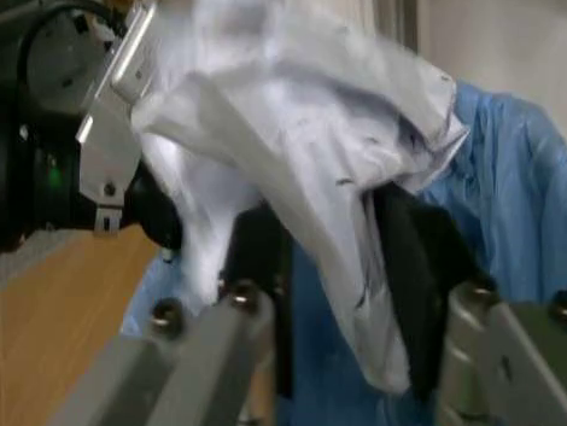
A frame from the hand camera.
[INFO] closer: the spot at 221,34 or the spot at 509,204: spot at 221,34
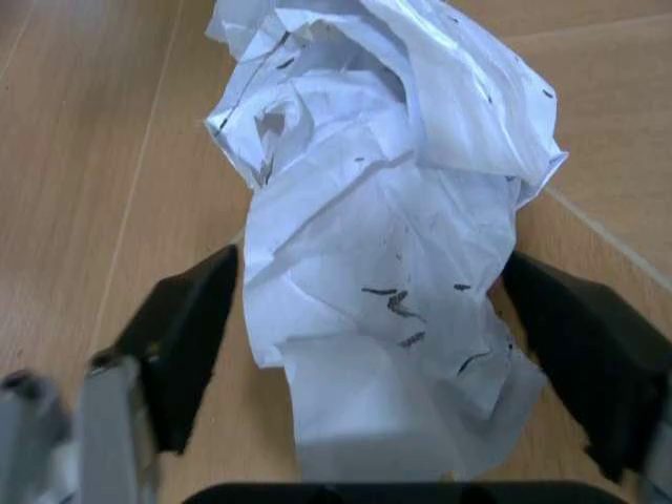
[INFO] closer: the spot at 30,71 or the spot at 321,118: spot at 321,118
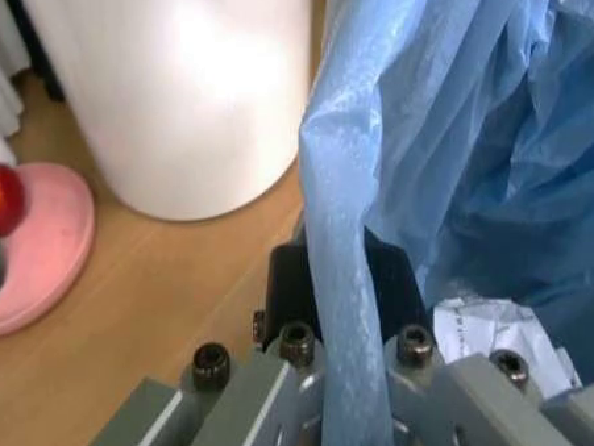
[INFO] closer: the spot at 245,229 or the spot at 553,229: spot at 553,229
